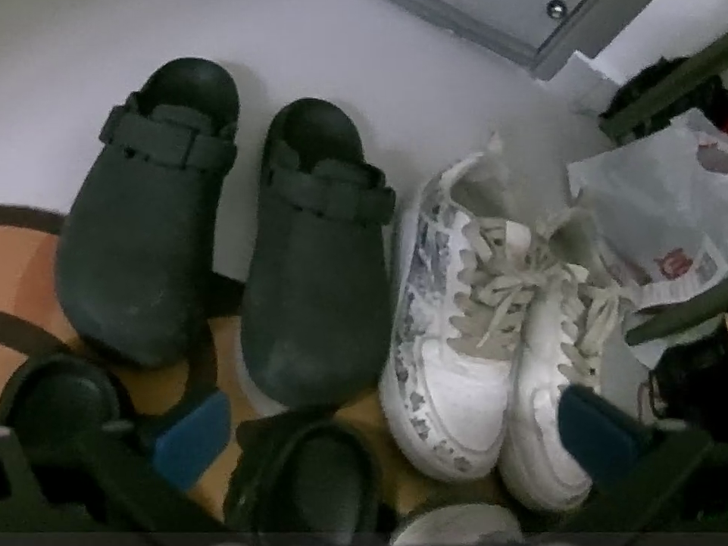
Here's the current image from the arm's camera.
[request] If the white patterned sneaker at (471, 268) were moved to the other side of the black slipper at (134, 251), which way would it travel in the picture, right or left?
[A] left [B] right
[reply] A
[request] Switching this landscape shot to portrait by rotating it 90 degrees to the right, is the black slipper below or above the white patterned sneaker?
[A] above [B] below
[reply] A
